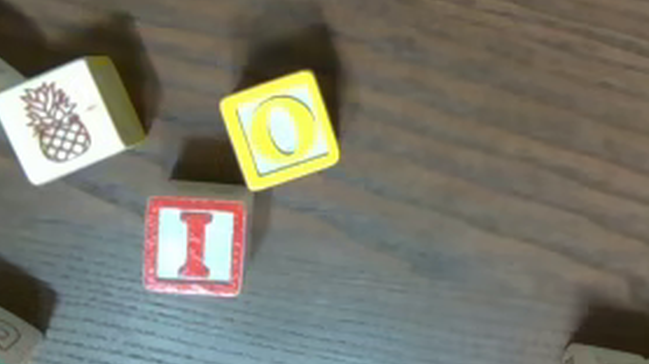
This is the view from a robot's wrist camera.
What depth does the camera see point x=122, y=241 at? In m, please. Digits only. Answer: 0.265
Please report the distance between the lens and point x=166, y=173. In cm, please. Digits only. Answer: 26.1
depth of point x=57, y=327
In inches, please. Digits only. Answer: 10.6
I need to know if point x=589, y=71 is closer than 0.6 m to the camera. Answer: yes
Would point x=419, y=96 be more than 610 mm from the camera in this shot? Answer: no
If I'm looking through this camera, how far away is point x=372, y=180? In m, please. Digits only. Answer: 0.262
